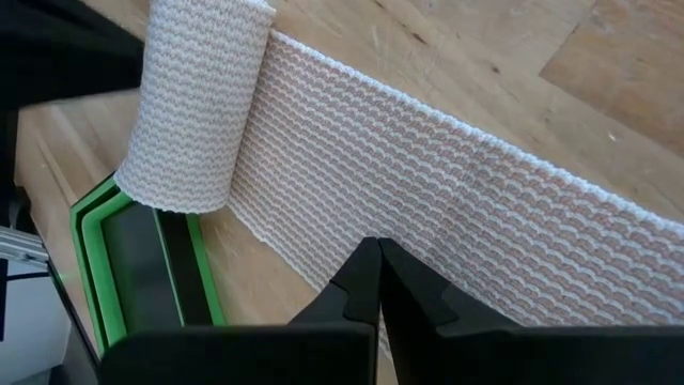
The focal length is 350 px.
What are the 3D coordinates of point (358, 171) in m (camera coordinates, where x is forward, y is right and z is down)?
(0.108, 0.004, -0.007)

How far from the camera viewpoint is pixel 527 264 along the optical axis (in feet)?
0.281

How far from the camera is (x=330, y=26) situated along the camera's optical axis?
111 mm

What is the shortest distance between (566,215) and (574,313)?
0.023 meters

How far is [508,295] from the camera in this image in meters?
0.089

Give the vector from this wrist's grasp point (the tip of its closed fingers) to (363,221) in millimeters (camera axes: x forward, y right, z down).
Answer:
(1, -5, -10)

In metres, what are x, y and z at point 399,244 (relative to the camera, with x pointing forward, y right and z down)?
(0.103, 0.016, 0.015)

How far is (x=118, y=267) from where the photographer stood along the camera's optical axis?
20.0cm

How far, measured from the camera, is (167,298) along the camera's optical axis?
0.170 m

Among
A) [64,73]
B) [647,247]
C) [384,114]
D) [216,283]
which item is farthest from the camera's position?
[216,283]

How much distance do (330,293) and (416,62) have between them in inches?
2.61

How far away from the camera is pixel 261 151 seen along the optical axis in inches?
5.16

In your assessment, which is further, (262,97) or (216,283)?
(216,283)

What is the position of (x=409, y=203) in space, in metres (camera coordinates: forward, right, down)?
(0.100, 0.018, 0.003)

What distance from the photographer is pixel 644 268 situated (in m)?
0.073

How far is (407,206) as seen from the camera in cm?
10.1

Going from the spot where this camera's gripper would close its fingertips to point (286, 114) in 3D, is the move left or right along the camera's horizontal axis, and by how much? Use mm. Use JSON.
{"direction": "left", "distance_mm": 31}

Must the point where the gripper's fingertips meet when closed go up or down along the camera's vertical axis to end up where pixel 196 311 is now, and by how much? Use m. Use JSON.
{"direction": "down", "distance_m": 0.034}

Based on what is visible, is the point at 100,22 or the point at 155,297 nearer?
the point at 100,22

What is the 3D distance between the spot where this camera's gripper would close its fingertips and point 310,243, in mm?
27

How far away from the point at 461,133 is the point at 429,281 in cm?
4.0

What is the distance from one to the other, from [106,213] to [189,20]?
0.480 feet

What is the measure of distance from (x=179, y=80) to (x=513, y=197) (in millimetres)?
102

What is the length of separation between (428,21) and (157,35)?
8.0cm

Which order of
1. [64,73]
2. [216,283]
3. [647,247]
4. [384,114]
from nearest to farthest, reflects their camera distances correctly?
[647,247] < [384,114] < [64,73] < [216,283]

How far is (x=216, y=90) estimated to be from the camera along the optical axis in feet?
0.364

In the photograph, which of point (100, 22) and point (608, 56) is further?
point (100, 22)
